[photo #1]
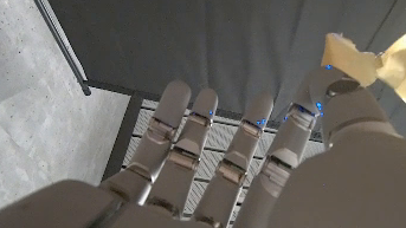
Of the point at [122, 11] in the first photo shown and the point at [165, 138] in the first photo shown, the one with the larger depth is the point at [122, 11] in the first photo shown.
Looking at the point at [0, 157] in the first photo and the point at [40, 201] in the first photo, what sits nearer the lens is the point at [40, 201] in the first photo.
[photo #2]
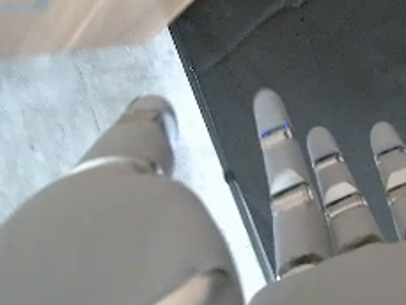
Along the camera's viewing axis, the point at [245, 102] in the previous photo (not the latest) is 29.4 inches out.
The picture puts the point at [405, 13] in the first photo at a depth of 19.0 inches.
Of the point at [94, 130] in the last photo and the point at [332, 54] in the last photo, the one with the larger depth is the point at [94, 130] in the last photo.
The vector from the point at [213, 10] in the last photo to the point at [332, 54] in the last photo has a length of 12.4 inches.
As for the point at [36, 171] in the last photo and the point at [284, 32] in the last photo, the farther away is the point at [36, 171] in the last photo.
